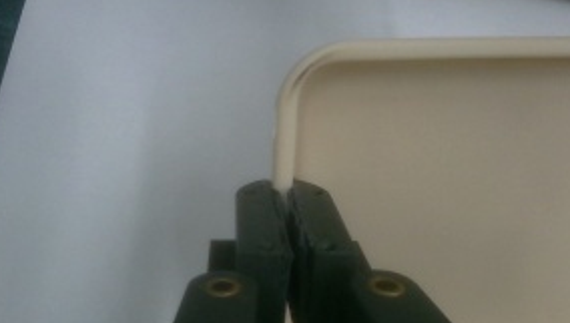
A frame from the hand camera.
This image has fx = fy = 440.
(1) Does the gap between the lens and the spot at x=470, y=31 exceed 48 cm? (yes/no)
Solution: no
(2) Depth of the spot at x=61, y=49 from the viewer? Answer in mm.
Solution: Looks like 186 mm.
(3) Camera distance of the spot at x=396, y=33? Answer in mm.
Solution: I'd estimate 254 mm.
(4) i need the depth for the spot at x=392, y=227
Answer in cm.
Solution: Estimated at 15.4 cm.
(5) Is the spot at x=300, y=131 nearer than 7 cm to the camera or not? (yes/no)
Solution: no
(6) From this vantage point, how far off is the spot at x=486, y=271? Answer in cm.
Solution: About 15.9 cm from the camera.
